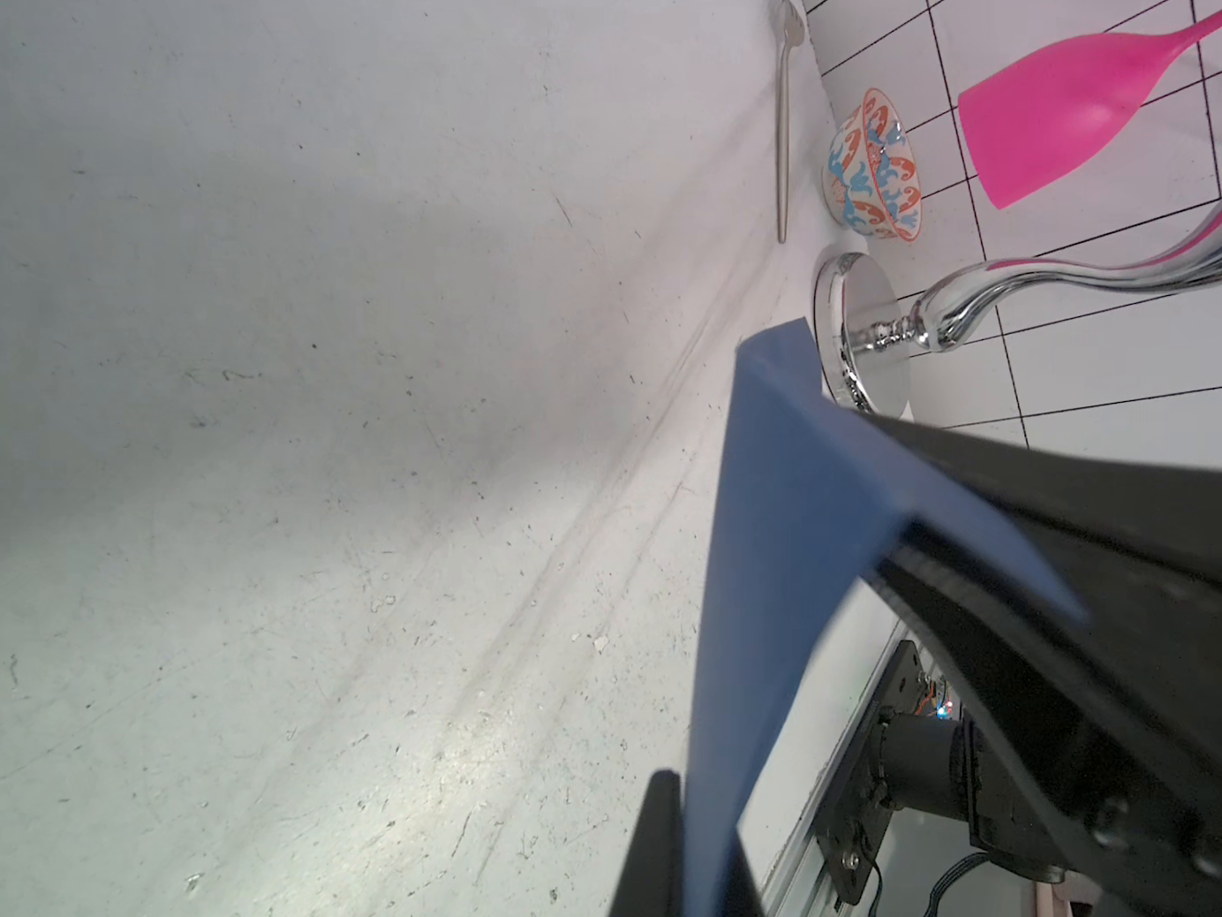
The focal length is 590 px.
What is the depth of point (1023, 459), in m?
0.084
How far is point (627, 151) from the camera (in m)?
0.339
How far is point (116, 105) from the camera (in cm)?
17.3
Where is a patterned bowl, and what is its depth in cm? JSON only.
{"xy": [871, 162], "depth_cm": 47.3}
